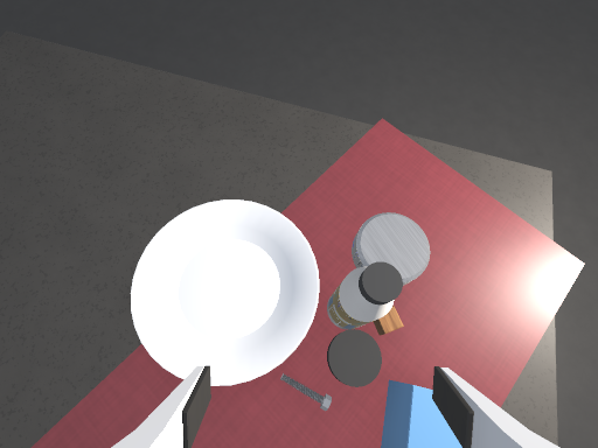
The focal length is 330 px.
As far as I can tell, the bottle at pixel (359, 295) is 0.255 m from the camera.
The distance between the lens and the can at pixel (393, 245) is 0.367 m.
In this image, the depth of the bolt at pixel (308, 392) is roughly 0.330 m.
Between the cap at pixel (354, 358) and the bottle at pixel (359, 295), the distance is 0.120 m.
The cube at pixel (388, 322) is at a depth of 0.346 m.
Out of the spot at pixel (557, 74) and the cap at pixel (354, 358), closest to the camera is the cap at pixel (354, 358).
In camera coordinates, the plate at pixel (224, 292) has a depth of 0.369 m.
